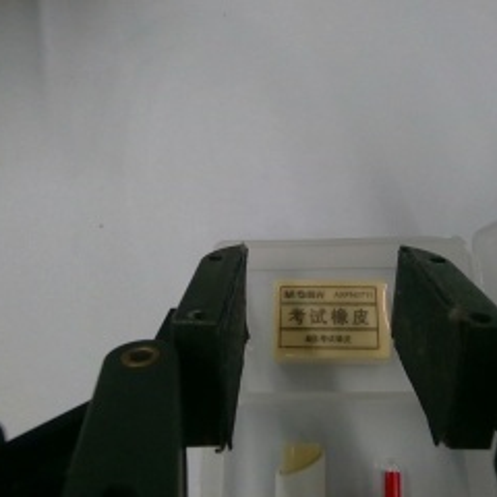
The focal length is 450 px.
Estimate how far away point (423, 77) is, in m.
0.174
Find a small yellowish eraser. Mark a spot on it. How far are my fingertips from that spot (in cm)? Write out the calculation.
Where the fingertips would meet: at (312, 274), depth ~ 11.2 cm
Small yellowish eraser: at (330, 313), depth ~ 11.9 cm
Forward = object depth - fingertip depth = 11.9 - 11.2 = 0.7 cm
Right of the fingertips ~ 0.5 cm
Down from the fingertips ~ 1.1 cm
Distance = sqrt(forward**2 + right**2 + down**2) = sqrt(0.7**2 + 0.5**2 + 1.1**2) = 1.4 cm
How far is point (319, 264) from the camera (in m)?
0.146
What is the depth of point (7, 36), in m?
0.195
